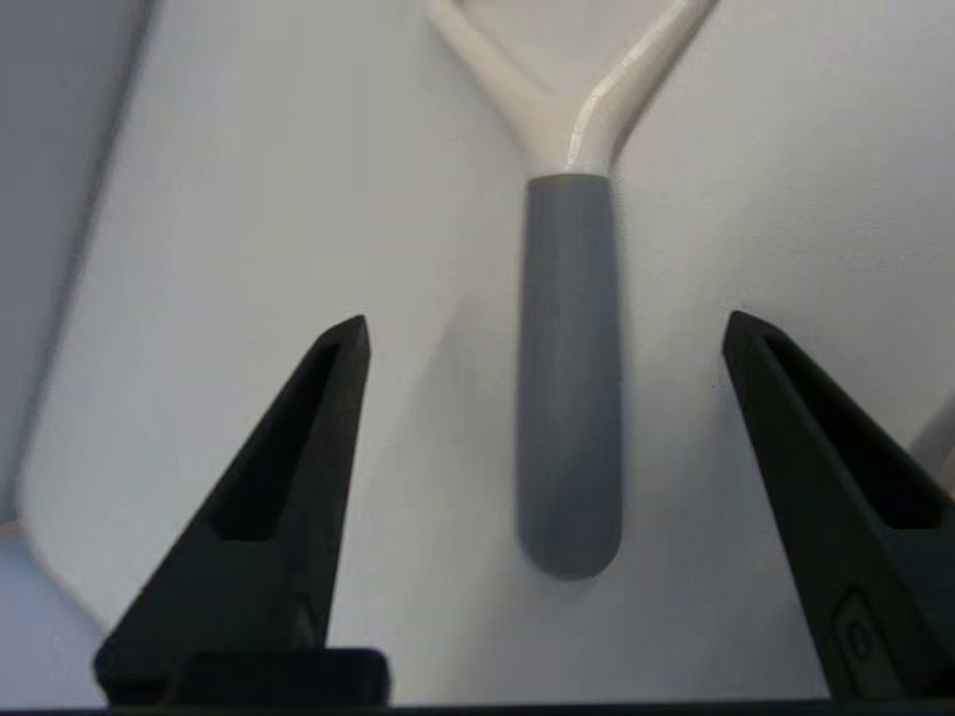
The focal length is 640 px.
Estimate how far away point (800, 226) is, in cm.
12.9
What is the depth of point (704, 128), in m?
0.133
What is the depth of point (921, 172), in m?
0.119
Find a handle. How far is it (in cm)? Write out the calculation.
Position in the image: (569, 341)
Edge pixels: (567, 174), (570, 578)
Size in the image = √((570 - 567)² + (578 - 174)²) = 404 px
True size ≈ 8.8 cm
Distance = focal length · true size / size in the image = 640 · 8.8 / 404 = 13.9 cm
